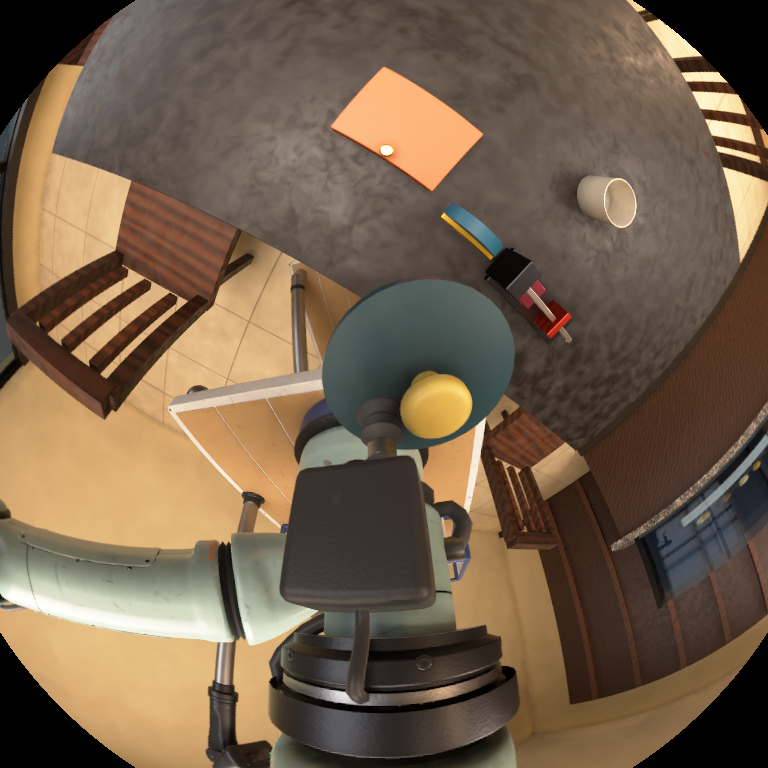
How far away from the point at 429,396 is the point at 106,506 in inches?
88.67

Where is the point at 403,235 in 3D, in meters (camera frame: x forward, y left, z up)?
(0.397, -0.031, 0.238)

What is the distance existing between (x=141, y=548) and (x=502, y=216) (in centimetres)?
62.6

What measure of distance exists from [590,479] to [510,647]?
2.278m

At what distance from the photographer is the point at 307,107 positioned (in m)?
0.250

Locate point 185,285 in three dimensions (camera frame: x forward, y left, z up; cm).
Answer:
(69.7, 64.8, 32.1)

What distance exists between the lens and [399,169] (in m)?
0.320

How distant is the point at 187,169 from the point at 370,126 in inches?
12.36

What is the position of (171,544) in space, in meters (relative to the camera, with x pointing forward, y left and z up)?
(1.230, 1.419, -1.072)

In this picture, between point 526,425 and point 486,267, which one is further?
point 526,425

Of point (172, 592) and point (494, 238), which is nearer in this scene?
point (172, 592)

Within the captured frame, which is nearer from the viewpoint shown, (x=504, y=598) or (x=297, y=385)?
(x=297, y=385)

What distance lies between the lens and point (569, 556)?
7.118 ft

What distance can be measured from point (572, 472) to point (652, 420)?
1.134 m

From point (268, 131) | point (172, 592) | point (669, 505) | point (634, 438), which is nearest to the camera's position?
point (172, 592)

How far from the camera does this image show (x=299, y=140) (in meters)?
0.286

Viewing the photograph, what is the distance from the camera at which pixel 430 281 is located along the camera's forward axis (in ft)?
0.337

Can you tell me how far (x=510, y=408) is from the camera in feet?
5.710

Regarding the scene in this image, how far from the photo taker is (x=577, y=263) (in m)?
0.413

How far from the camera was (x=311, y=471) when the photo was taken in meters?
0.066

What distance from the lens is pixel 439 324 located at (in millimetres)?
110

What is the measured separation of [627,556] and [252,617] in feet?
10.950

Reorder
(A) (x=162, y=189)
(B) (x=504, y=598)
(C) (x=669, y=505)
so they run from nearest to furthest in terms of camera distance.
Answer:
(A) (x=162, y=189), (C) (x=669, y=505), (B) (x=504, y=598)
